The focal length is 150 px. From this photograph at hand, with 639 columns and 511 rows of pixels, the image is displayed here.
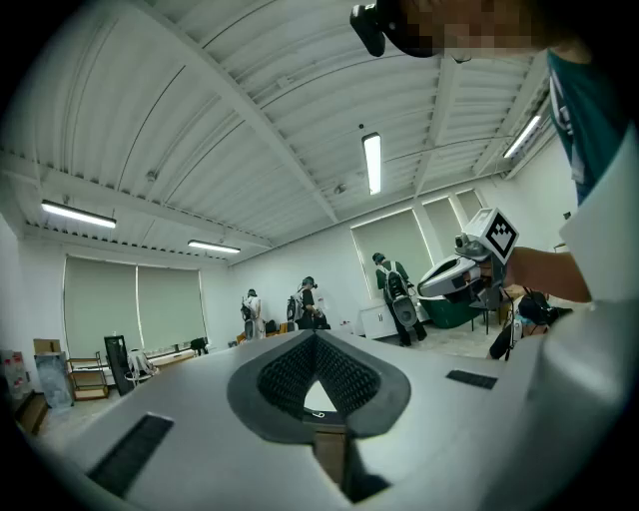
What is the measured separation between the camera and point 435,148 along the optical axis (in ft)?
5.37

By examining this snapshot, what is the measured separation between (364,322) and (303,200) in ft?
8.89

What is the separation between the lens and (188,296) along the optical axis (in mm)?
3465

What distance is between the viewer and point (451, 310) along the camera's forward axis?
2149 millimetres

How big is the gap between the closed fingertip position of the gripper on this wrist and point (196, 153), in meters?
2.10

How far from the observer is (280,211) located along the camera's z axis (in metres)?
2.94

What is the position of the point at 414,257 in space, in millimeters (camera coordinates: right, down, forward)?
(2349, 85, 3280)

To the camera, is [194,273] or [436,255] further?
[194,273]

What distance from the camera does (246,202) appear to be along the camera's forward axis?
2361 mm

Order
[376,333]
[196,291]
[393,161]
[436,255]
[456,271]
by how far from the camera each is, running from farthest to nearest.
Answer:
1. [196,291]
2. [436,255]
3. [376,333]
4. [393,161]
5. [456,271]

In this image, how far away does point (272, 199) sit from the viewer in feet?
8.19

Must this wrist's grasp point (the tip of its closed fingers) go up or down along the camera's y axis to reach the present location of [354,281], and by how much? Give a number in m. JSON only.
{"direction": "down", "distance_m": 0.606}

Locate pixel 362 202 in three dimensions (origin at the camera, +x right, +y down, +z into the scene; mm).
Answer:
(1082, -1257, 3418)

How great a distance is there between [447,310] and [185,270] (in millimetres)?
6509

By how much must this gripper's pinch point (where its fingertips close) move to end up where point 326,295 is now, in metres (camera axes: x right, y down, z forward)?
(0.222, 0.977, 3.541)

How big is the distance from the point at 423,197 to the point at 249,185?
4050mm

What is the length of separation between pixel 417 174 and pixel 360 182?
1317mm

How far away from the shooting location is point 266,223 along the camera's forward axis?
10.663 feet

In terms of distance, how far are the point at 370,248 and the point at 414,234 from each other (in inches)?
46.38

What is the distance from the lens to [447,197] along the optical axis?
3171 millimetres

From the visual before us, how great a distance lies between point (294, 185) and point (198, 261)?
395.2 cm

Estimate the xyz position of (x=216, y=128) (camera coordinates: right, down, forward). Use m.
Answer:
(-1.002, -1.251, 1.053)

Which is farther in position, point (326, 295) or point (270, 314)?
point (270, 314)

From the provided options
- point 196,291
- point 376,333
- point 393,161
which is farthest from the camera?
point 196,291

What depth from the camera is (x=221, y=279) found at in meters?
4.55

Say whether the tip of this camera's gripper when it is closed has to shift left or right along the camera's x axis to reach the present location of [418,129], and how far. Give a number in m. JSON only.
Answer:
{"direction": "right", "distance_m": 1.423}

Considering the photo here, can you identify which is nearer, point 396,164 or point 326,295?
point 396,164
